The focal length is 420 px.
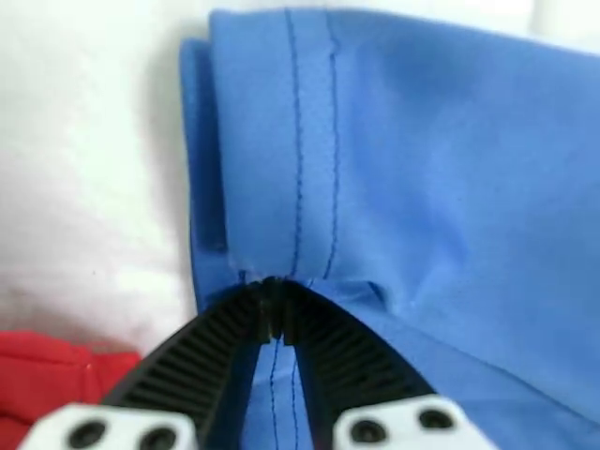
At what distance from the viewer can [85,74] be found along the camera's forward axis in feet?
0.332

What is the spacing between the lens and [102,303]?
0.431ft

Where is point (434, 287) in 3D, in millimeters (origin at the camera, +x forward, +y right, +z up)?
(143, 45, -21)

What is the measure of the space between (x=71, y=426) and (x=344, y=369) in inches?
2.03

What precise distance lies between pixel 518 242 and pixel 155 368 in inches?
4.62

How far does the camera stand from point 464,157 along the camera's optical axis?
126 mm

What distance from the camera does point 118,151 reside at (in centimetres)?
11.1

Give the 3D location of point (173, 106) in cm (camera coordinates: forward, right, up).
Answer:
(10.7, -3.2, 3.0)

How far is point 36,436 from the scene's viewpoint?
0.068 meters

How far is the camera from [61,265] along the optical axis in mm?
124

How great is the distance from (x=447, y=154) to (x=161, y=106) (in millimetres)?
81

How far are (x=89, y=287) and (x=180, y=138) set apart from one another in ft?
0.181

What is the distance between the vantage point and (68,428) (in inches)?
2.77

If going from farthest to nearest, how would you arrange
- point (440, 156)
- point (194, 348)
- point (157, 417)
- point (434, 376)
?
point (434, 376), point (440, 156), point (194, 348), point (157, 417)

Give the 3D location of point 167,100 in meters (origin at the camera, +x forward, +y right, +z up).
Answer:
(0.107, -0.033, 0.031)

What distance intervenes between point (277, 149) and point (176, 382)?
0.058 metres

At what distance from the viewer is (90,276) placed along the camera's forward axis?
0.126m

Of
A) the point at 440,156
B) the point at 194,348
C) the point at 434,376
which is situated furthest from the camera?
the point at 434,376

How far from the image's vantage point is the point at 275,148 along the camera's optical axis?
106 millimetres

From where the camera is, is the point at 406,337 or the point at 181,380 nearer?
the point at 181,380

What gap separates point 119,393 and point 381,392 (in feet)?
0.167

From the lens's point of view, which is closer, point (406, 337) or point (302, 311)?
point (302, 311)

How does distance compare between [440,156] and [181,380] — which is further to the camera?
[440,156]
